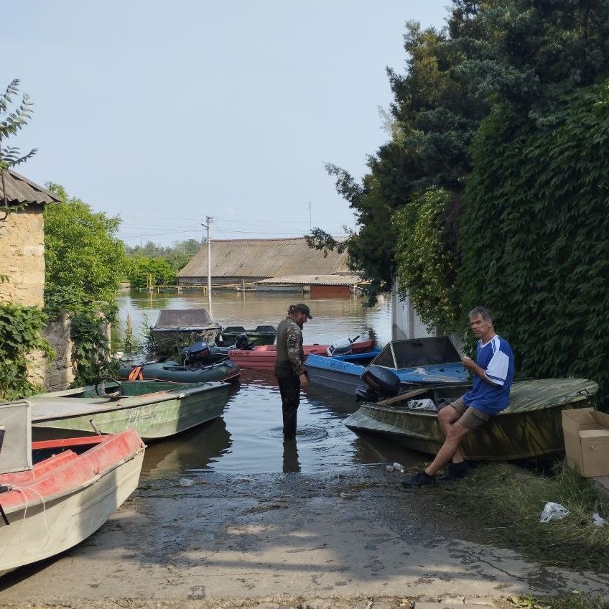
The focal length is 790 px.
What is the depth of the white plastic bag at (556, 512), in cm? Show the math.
Endpoints: (539, 518), (569, 512)
Real span ≈ 22.7 cm
Apparent span = √((569 - 539)² + (518 - 512)²) = 31 px
Depth = focal length × real span / apparent span = 790 × 22.7 / 31 = 578.5 cm
